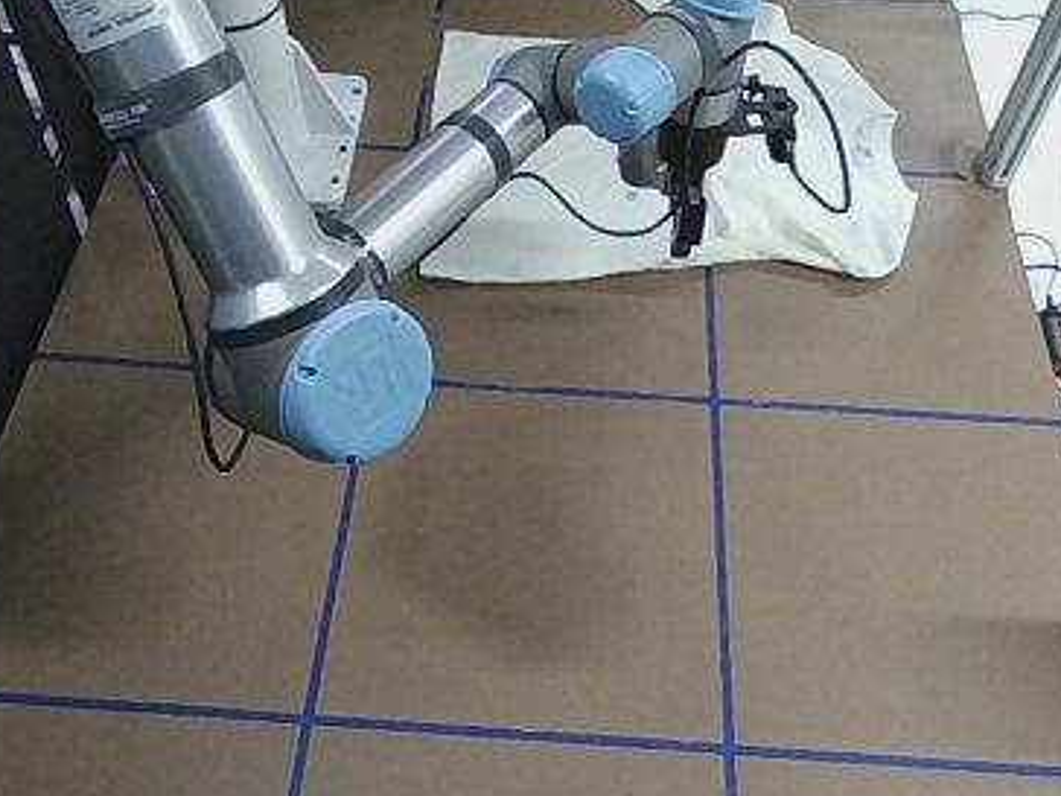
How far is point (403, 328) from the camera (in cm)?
73.3
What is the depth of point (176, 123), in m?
0.65
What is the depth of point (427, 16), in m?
1.65
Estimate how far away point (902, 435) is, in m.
1.21
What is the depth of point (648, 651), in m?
1.06
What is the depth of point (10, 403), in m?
1.24
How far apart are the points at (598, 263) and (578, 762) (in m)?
0.62
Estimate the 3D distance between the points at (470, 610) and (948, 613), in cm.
48.1
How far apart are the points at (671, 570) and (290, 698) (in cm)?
40.3
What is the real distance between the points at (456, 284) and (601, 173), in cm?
27.1
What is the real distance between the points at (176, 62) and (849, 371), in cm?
87.8
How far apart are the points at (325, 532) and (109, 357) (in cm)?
36.1
